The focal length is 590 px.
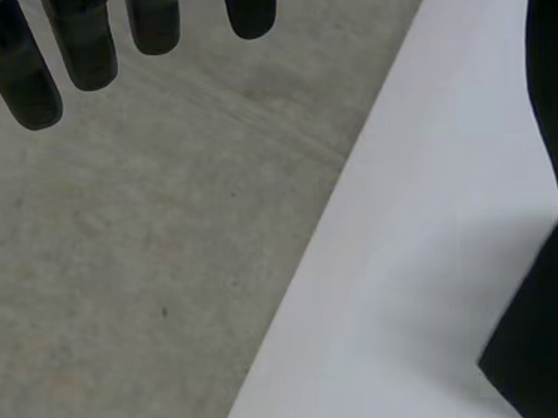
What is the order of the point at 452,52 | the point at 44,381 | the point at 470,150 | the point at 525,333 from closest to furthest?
the point at 525,333 → the point at 470,150 → the point at 452,52 → the point at 44,381

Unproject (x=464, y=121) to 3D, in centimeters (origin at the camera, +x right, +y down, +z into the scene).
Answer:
(11.4, -5.3, 36.7)

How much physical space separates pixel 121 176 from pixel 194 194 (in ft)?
0.228

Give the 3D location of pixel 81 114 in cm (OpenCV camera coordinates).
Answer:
(-18.0, -8.6, 53.8)

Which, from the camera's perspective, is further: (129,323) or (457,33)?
(129,323)

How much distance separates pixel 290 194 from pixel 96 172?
0.607ft

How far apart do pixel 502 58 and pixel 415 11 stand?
275mm

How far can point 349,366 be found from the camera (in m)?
0.352

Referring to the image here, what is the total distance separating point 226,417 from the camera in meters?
0.563

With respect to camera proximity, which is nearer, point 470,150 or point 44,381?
point 470,150

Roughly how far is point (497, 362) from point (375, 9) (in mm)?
458

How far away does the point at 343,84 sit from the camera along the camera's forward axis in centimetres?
59.6

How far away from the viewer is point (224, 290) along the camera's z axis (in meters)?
0.566

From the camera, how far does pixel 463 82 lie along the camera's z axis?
39.8cm

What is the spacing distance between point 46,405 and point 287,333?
0.774 ft

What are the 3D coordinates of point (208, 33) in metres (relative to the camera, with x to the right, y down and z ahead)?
(-0.067, -0.165, 0.566)

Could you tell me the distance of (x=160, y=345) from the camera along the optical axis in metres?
0.551

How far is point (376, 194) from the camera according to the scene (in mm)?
456

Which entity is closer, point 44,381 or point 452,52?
point 452,52

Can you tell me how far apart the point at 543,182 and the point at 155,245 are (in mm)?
377

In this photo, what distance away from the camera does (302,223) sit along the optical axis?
0.584 m

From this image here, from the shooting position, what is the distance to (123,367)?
542 millimetres

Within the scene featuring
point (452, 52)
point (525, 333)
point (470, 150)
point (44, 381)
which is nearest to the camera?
point (525, 333)
